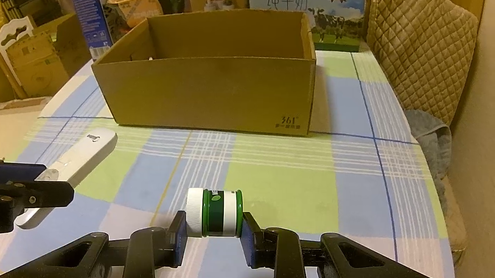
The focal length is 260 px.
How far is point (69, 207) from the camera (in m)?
0.338
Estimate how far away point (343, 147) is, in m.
0.352
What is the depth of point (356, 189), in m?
0.301
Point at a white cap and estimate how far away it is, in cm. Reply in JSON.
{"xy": [193, 207], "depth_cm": 13.0}
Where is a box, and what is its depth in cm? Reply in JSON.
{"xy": [236, 70], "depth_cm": 31.9}
